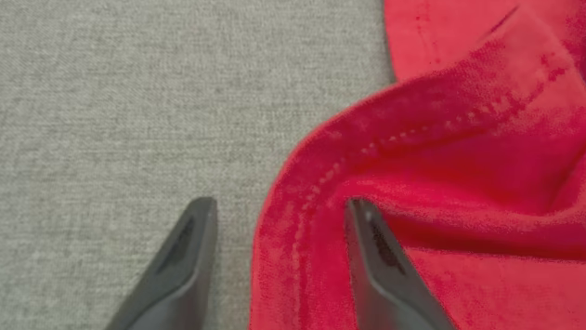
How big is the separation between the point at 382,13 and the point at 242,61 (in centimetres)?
5.8

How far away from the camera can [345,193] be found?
4.31 inches

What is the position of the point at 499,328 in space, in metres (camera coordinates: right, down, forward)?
(0.042, 0.034, 0.093)

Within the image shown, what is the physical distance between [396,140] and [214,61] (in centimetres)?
6.6

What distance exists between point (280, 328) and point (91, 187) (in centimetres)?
6.0

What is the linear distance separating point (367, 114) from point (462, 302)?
0.046m

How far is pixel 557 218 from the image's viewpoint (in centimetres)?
10.2

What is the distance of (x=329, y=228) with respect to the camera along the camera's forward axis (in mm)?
105

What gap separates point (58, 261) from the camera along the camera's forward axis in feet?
0.328

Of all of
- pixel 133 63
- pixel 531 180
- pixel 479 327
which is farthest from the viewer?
pixel 133 63

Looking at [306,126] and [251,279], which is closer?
[251,279]

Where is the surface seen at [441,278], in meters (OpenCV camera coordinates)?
(0.032, 0.024, 0.098)

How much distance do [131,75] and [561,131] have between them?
11.8cm

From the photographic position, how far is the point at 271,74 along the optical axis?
0.471 feet

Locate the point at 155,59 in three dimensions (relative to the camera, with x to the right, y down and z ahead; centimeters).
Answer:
(-4.3, -3.4, 14.3)

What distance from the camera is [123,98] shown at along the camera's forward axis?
0.433 ft

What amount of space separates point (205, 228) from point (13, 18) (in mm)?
115

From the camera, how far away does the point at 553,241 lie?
10.3cm

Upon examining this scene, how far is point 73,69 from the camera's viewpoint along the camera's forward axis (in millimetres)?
137

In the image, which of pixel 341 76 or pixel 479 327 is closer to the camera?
pixel 479 327

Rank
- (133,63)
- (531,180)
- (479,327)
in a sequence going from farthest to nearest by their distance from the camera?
(133,63), (531,180), (479,327)

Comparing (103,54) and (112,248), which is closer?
(112,248)

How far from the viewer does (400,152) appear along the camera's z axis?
0.363ft
